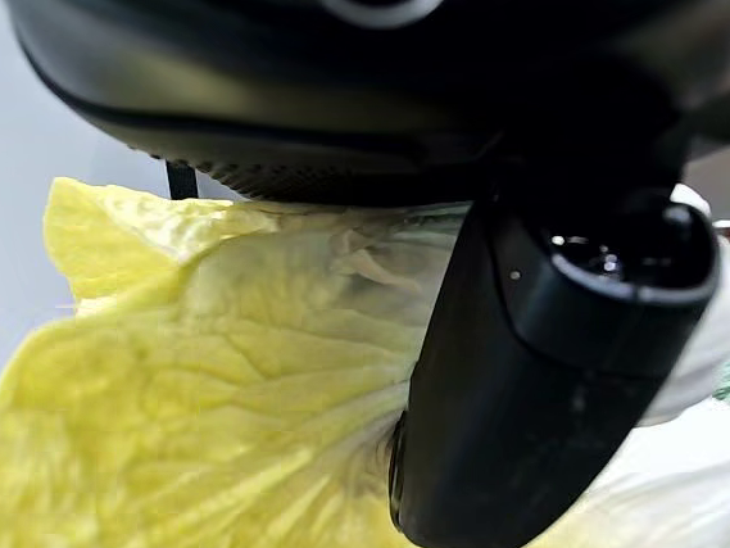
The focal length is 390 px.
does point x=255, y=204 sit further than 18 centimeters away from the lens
no

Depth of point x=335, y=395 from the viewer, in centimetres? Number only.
9

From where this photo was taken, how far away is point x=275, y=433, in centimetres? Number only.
9

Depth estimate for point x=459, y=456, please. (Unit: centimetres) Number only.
7

